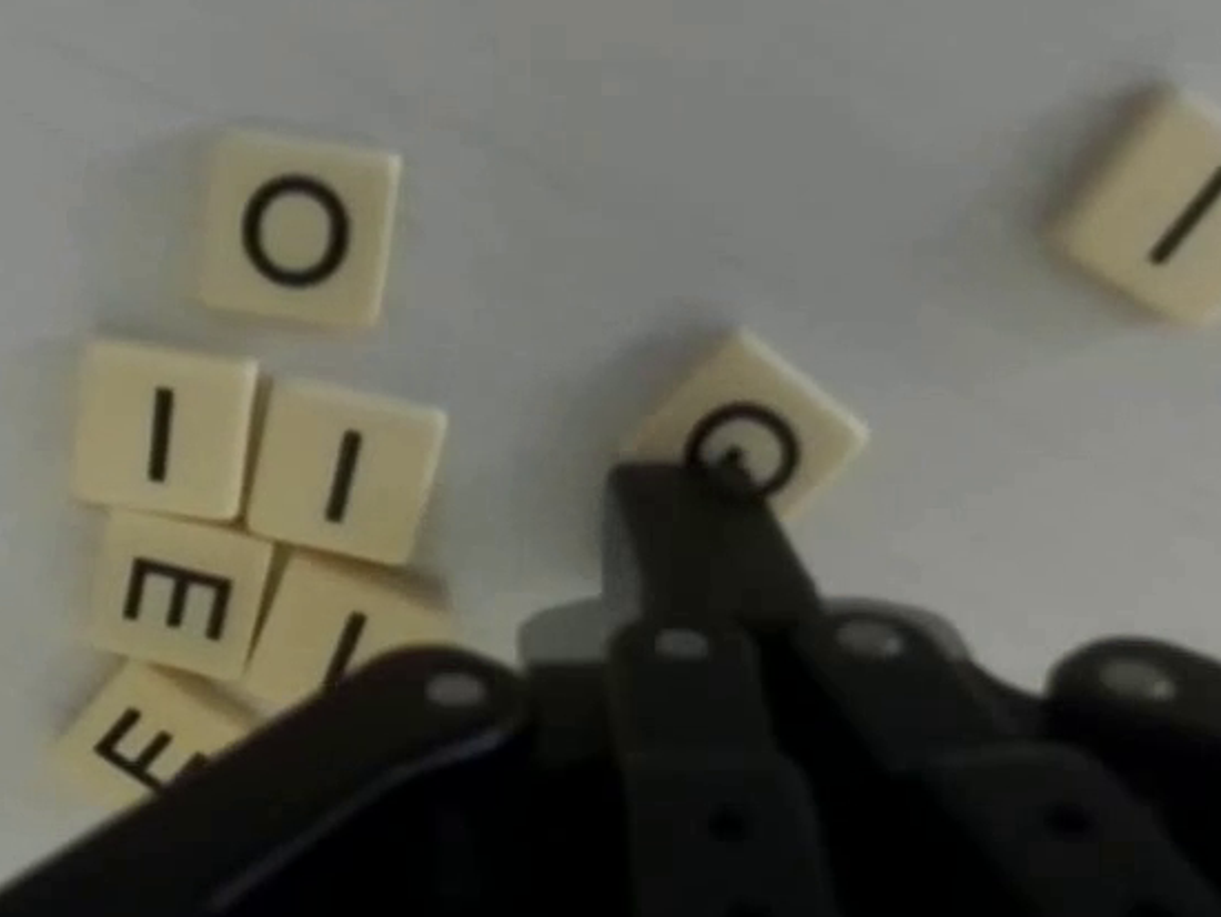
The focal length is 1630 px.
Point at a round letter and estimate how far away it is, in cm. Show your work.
Position in the image: (764, 431)
Endpoints: (674, 384), (810, 495)
Span in pixels = √((810 − 674)² + (495 − 384)²) = 176 px
True span ≈ 1.9 cm
Depth = focal length × true span / span in pixels = 1630 × 1.9 / 176 = 17.6 cm
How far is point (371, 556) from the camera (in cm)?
17.4
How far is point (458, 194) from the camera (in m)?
0.16
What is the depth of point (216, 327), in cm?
16.9
